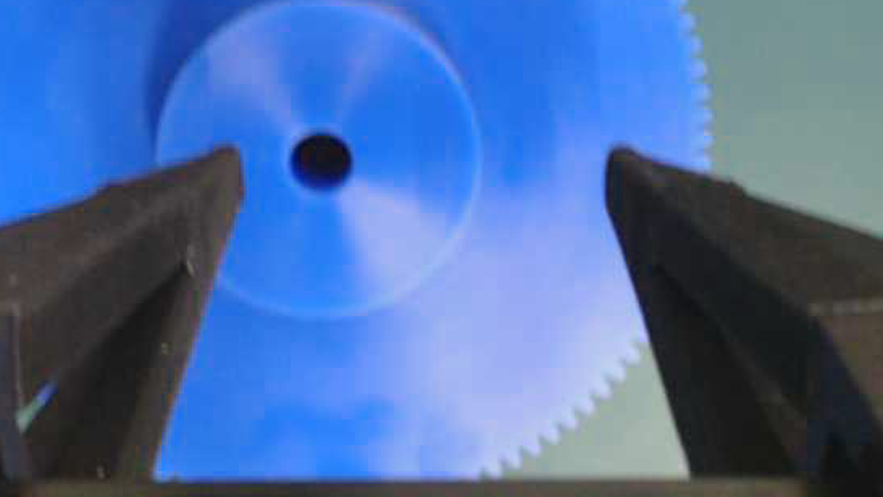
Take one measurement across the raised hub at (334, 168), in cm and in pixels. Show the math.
Actual size ≈ 5.8 cm
Edge pixels: (252, 10), (399, 294)
Size in pixels = √((399 − 252)² + (294 − 10)²) = 320 px
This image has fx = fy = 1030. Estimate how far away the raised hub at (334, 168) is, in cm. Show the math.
Distance from the camera = focal length × actual size ÷ size in pixels = 1030 × 5.8 ÷ 320 = 18.7 cm
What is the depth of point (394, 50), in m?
0.183
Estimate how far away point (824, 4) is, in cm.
20.5
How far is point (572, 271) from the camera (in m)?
0.196
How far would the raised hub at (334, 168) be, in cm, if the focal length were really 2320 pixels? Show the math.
Distance from the camera = focal length × actual size ÷ size in pixels = 2320 × 5.8 ÷ 320 = 42.0 cm
